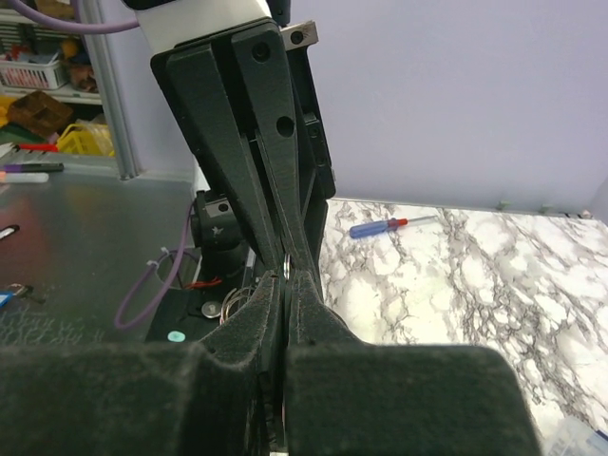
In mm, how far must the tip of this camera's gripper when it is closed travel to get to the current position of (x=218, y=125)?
74

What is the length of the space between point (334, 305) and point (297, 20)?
481 mm

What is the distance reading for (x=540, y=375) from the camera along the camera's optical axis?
0.492 metres

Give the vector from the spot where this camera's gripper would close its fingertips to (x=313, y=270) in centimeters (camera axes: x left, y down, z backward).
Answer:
(-0.9, -0.2, -1.5)

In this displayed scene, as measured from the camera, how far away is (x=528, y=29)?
63.9 cm

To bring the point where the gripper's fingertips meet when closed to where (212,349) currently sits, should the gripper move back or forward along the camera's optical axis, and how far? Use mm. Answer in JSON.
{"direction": "back", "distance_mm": 76}

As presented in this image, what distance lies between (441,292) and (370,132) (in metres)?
0.349

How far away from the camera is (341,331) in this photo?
0.276 feet

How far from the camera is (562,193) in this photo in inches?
32.95

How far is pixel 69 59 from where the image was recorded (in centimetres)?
209.7

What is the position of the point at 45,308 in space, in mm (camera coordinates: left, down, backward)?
(366, 108, -514)

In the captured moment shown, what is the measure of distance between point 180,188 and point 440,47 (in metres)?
0.565

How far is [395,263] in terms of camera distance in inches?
25.36

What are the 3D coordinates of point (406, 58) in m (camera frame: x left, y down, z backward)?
(-0.180, -0.312, -0.670)

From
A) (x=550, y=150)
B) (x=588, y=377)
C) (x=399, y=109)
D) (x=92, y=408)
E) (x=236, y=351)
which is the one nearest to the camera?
(x=92, y=408)

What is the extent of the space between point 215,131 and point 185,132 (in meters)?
0.028

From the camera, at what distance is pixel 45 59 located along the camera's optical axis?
81.25 inches

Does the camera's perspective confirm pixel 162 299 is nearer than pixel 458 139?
Yes

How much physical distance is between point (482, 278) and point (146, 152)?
27.69 inches

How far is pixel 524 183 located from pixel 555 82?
22.0cm

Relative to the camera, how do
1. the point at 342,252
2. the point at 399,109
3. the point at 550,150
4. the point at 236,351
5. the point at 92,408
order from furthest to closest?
1. the point at 550,150
2. the point at 399,109
3. the point at 342,252
4. the point at 236,351
5. the point at 92,408

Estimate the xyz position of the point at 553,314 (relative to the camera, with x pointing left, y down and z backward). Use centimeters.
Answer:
(-38.8, 13.2, -57.9)

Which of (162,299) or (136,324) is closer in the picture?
(136,324)

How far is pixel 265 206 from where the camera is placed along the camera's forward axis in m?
0.164

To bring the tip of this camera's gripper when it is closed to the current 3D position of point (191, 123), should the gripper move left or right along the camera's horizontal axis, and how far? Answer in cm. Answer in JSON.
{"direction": "left", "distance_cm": 4.5}

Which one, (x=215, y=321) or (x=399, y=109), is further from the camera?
(x=399, y=109)

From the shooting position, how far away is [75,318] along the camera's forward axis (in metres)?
0.504
